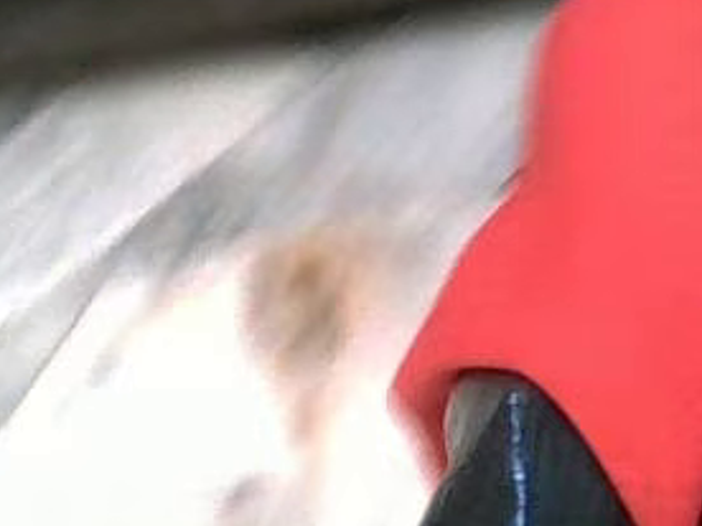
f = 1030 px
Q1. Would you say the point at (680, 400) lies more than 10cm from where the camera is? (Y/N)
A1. N.

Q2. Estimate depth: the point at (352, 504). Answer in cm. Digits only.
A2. 78.5

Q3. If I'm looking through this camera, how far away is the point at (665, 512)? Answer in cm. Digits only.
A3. 6.0

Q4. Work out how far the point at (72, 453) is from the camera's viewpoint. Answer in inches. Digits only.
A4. 36.1

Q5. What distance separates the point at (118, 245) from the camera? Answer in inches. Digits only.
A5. 41.0

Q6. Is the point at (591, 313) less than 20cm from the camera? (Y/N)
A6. Y.

